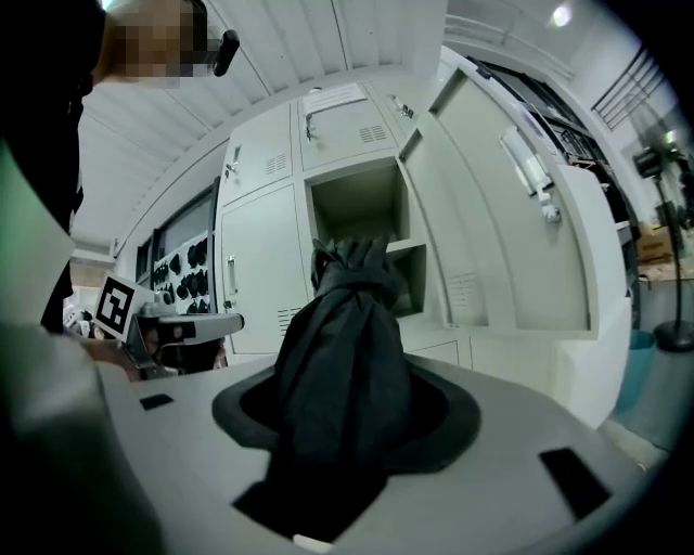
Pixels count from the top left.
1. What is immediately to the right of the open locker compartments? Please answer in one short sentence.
A pale locker door, swung open, is immediately to the right of the open compartments.
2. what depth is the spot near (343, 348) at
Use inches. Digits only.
3.2
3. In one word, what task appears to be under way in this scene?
Storing
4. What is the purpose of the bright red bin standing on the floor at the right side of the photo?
The bin on the floor at the right is blue, not red, and its purpose is not evident.
